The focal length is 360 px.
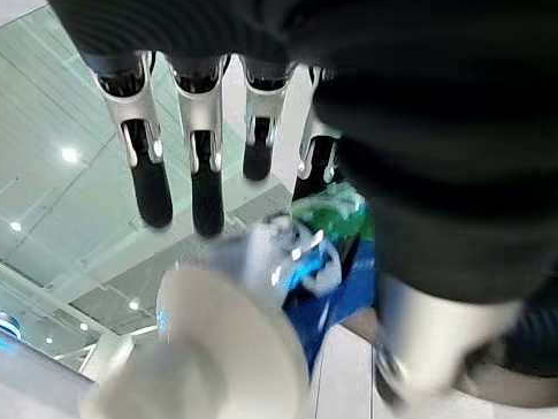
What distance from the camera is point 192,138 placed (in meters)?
0.16

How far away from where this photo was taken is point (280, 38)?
63 millimetres

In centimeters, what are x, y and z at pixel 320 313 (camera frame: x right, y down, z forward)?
(1.1, 2.9, 10.0)

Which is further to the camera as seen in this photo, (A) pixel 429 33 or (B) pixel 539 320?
(B) pixel 539 320

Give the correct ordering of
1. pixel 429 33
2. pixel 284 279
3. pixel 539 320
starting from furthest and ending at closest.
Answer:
pixel 539 320
pixel 284 279
pixel 429 33

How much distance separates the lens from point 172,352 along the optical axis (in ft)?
0.27

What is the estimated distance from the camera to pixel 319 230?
10.6 cm

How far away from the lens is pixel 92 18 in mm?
64

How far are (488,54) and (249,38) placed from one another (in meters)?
0.04

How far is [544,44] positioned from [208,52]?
0.173 ft

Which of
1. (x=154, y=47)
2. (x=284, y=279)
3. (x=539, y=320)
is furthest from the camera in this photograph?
(x=539, y=320)

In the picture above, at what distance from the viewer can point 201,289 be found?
85 mm

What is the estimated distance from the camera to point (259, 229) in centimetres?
10.1

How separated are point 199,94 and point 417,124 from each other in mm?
103

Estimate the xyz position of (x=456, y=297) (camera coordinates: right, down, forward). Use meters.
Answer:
(0.039, 0.020, 0.081)

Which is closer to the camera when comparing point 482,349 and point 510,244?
point 510,244

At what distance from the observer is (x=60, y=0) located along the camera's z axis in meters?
0.06

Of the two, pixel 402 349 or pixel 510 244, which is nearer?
pixel 510 244

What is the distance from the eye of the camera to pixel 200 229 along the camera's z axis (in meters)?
0.18

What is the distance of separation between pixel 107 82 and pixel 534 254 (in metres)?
0.12

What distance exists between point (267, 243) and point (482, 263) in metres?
0.05

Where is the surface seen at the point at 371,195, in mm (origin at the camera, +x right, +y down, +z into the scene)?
(17, -3, 71)

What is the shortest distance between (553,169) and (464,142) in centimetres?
1.3
